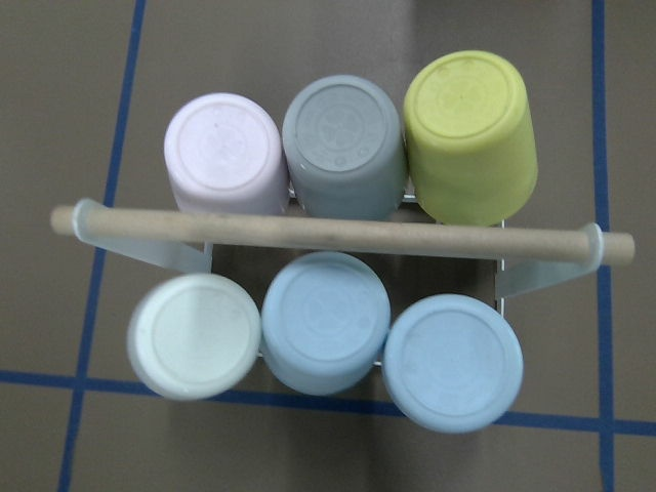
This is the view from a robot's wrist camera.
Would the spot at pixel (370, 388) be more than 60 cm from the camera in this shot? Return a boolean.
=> False
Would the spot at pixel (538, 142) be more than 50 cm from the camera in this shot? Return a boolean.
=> False
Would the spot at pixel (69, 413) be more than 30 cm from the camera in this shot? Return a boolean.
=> True
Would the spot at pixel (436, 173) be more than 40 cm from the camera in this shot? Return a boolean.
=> False
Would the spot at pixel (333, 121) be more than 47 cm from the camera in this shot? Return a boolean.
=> False
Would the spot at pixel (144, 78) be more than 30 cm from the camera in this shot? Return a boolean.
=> True
